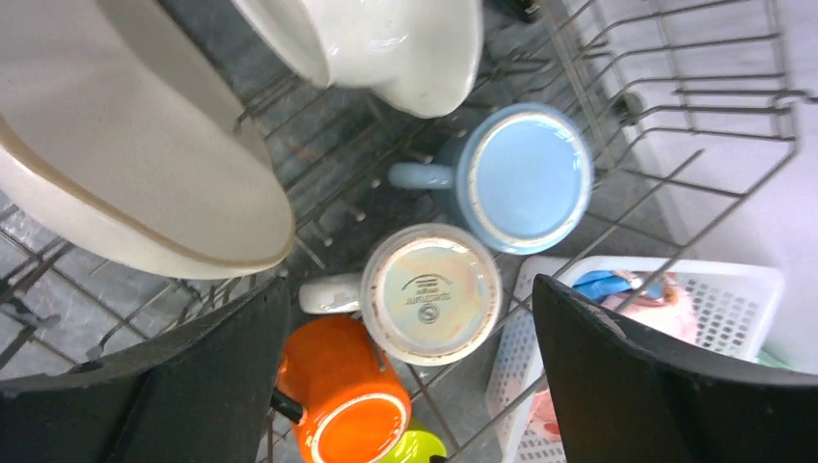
Current distance from fingertips to the cream divided plate near (137,145)?
Distance is 124 millimeters.
How far does the TCP still need to travel forward to reach the level of the orange mug?
About 8 millimeters, forward only.
left or right for the orange mug
Confirmed: left.
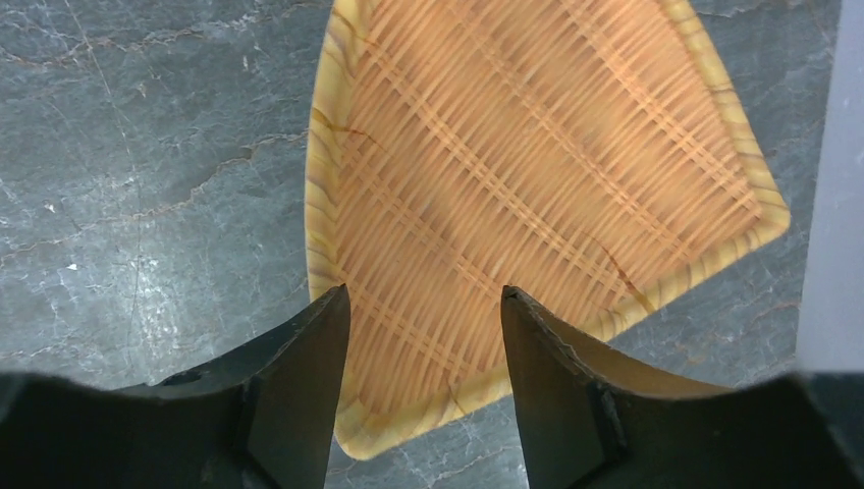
Current distance from fingertips to the woven tray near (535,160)?
Distance is 95 millimeters.
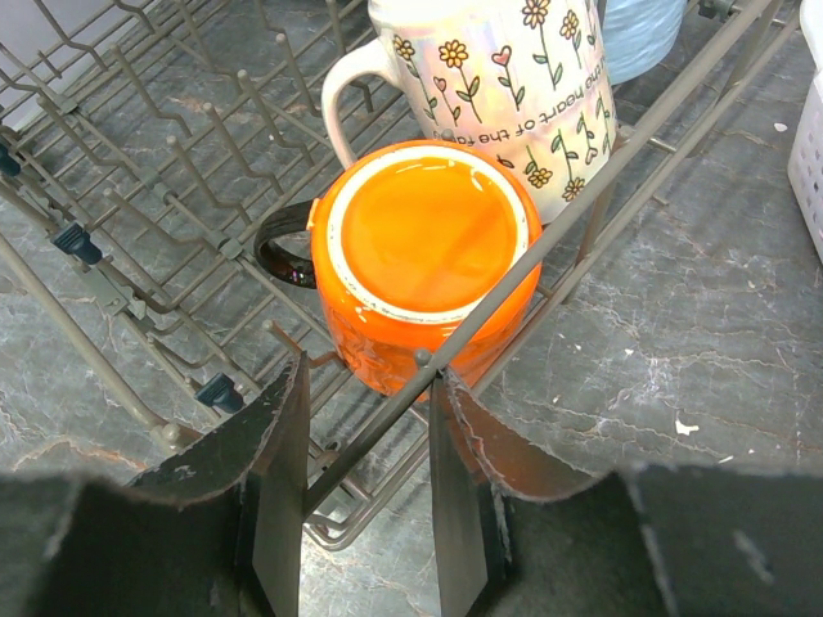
Current distance from fingertips to the white patterned mug near (494,63)?
Distance is 137 millimeters.
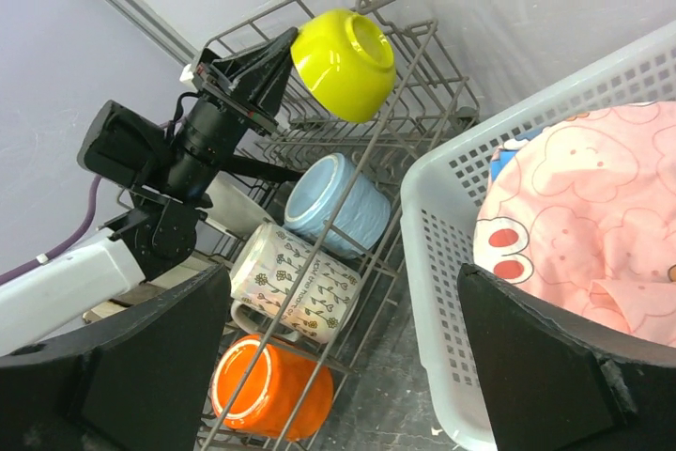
Current distance from fingertips to the orange mug near (270,394)?
Distance is 243 millimeters.
